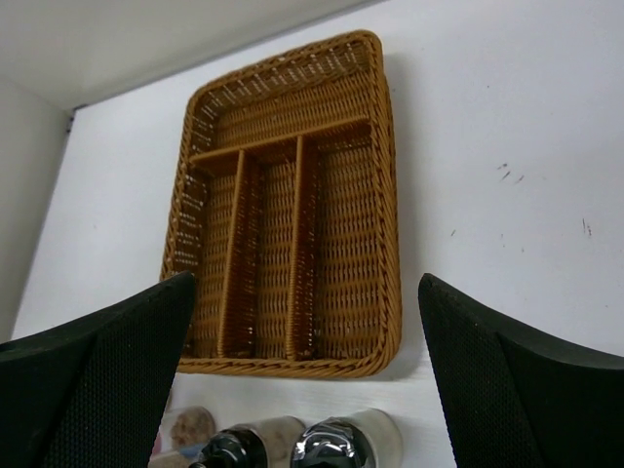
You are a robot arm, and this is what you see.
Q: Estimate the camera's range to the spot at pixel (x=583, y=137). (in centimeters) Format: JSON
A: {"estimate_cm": 37.5}
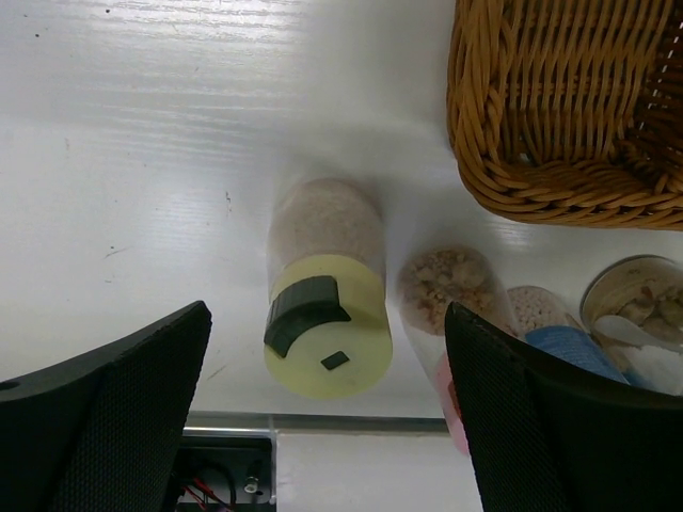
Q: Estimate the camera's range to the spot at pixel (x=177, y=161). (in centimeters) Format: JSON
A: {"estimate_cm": 22.0}
